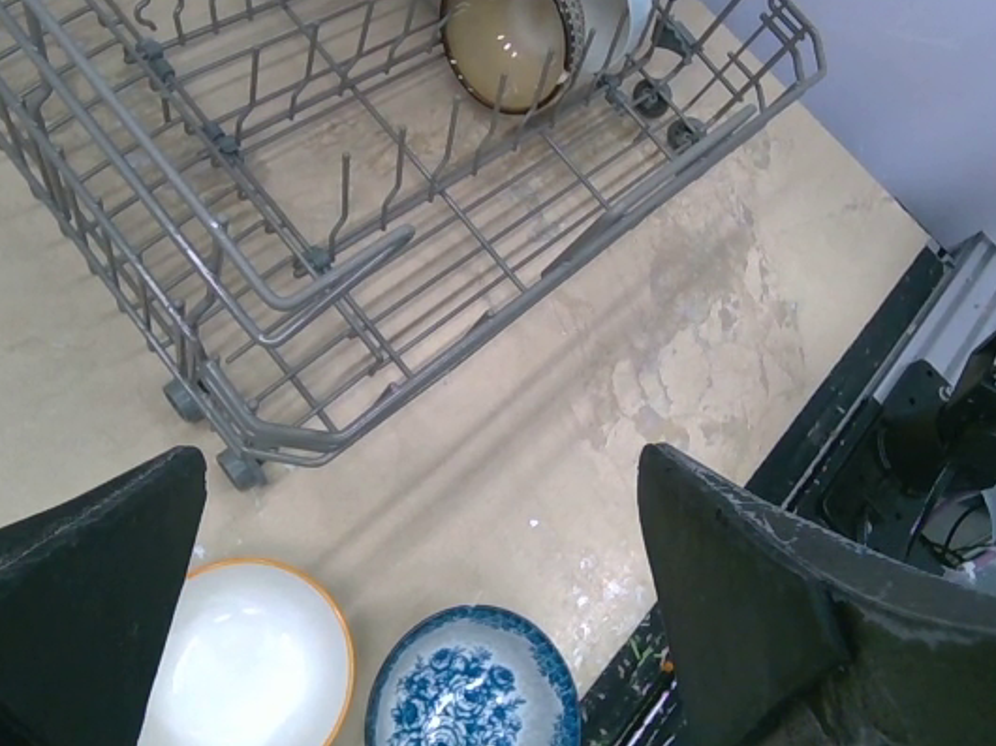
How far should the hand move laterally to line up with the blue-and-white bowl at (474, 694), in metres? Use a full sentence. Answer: I need to move sideways to line up with the blue-and-white bowl at (474, 694), and the move is 0.017 metres right.
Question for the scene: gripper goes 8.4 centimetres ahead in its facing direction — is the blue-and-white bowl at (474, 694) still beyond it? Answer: no
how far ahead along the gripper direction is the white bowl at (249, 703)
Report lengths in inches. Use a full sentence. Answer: Counting only the direction the gripper points, the white bowl at (249, 703) is ahead of the jaw tips by 1.5 inches.
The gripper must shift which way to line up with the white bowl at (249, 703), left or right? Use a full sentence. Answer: Measured against the claw, the white bowl at (249, 703) lies left.
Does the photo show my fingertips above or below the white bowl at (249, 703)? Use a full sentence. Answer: The fingertips appear above the white bowl at (249, 703) in the photo.
